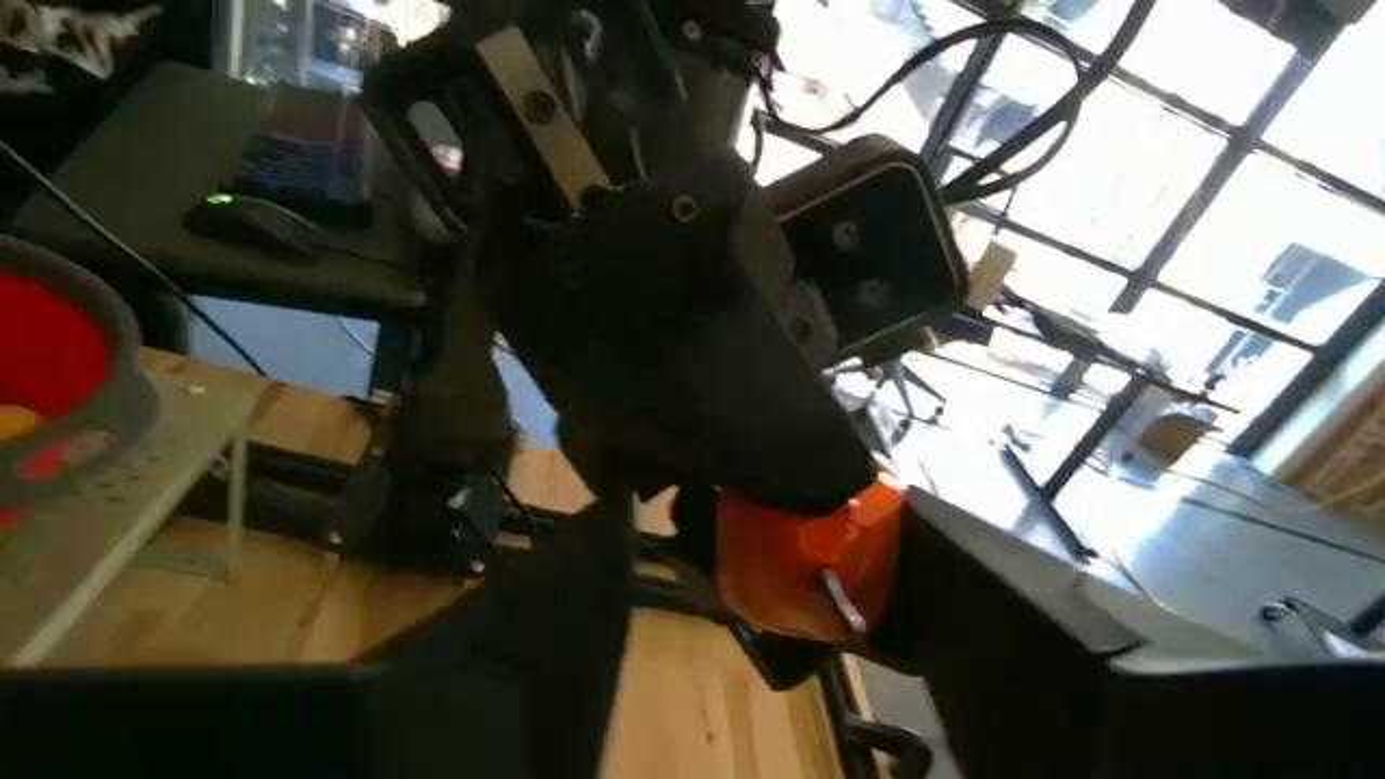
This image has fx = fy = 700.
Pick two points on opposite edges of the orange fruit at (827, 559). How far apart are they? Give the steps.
Actual size ≈ 2.8 cm
Edge pixels: (717, 559), (897, 559)
Size in the image = 897 − 717 = 180 px
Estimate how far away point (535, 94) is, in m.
0.13
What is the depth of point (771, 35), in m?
0.23
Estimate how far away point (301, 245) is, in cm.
73.8
